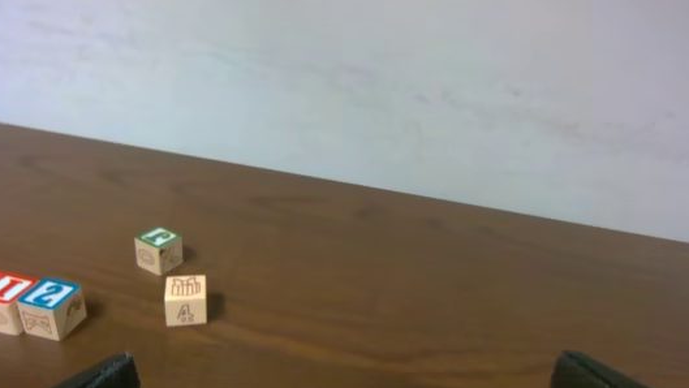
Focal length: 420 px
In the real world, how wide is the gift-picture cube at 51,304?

46 millimeters.

